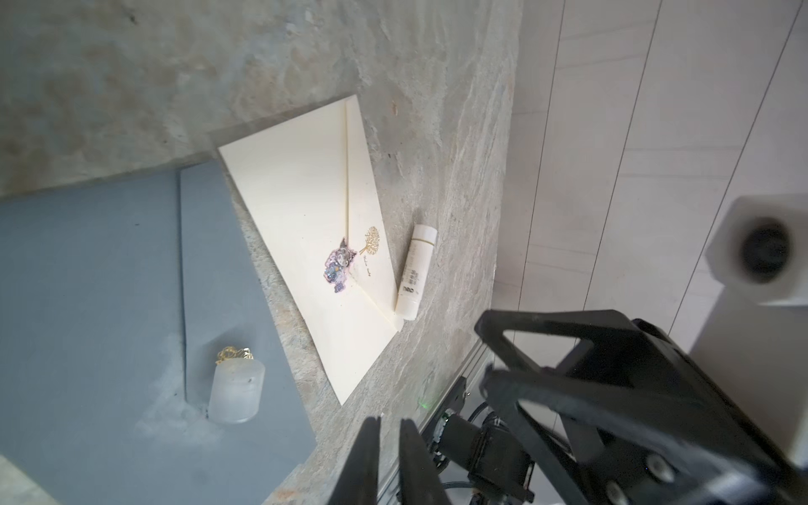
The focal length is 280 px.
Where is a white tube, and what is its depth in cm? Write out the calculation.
Position in the image: (424, 234)
Edge pixels: (404, 318), (427, 226)
Apparent span = sqrt((427 - 404)^2 + (318 - 226)^2) = 95 px
True span ≈ 9.8 cm
Distance = focal length * true span / apparent span = 280 * 9.8 / 95 = 28.9 cm
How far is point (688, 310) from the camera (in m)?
0.49
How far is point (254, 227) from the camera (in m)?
0.17
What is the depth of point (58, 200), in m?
0.11
